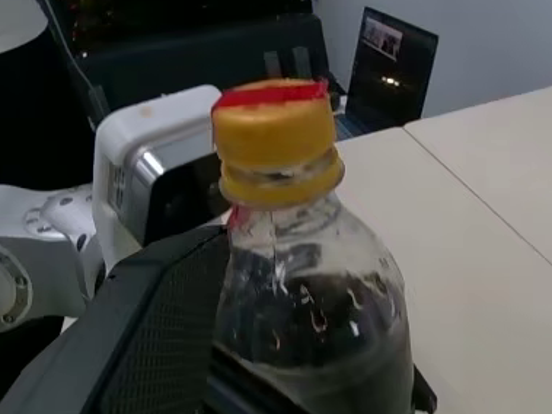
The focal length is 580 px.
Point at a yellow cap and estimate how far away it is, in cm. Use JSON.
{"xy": [274, 126], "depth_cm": 12.4}
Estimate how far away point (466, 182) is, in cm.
60.1
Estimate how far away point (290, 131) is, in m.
0.126
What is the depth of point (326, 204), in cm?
14.7
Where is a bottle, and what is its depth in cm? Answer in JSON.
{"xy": [313, 319], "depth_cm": 14.3}
